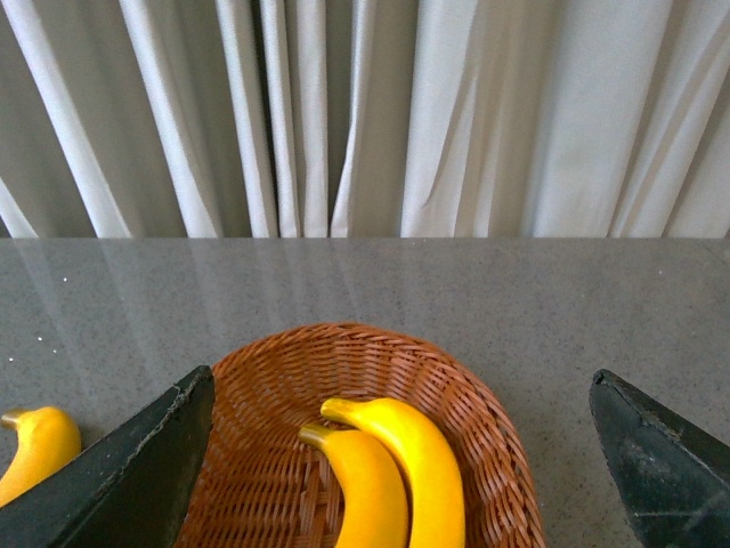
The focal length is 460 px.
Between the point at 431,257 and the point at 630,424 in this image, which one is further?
the point at 431,257

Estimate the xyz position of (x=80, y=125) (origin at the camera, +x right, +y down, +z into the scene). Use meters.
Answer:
(-0.366, -0.198, 0.577)

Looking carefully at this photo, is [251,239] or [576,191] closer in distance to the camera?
[576,191]

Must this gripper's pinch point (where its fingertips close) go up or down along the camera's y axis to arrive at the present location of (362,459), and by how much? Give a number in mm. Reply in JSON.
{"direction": "down", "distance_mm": 97}

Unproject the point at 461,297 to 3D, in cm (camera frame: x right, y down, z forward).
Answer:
(11.2, 2.1, 53.4)

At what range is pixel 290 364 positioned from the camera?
1.250 ft

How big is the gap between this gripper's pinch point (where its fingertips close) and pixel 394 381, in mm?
283

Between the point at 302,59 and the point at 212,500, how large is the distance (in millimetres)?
463

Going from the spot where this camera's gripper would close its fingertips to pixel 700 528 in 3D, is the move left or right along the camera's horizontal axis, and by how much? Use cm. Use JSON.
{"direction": "right", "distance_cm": 4.5}

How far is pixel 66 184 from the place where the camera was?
660 mm

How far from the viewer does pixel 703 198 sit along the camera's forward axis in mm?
597

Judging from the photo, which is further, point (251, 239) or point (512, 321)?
point (251, 239)

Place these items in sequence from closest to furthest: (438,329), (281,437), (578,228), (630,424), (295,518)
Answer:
1. (630,424)
2. (295,518)
3. (281,437)
4. (438,329)
5. (578,228)

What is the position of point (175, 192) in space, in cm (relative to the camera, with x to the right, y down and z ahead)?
(-28.4, -12.9, 67.4)

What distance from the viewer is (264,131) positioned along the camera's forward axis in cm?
59.2

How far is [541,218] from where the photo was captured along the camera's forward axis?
636 millimetres

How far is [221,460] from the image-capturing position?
336 millimetres

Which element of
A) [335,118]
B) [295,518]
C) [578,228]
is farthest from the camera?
[578,228]

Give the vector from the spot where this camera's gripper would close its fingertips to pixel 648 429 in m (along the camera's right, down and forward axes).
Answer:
(0.043, 0.005, -0.019)

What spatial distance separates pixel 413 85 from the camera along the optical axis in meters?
0.53

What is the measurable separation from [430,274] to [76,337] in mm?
408

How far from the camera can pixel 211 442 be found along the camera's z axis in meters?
0.33

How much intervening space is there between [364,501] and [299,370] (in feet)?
0.46

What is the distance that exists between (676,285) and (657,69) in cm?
25.1

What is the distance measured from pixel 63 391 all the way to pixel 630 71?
0.66 metres

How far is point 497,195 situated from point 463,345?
0.831 feet

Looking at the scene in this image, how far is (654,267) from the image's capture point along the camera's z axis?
0.58 m
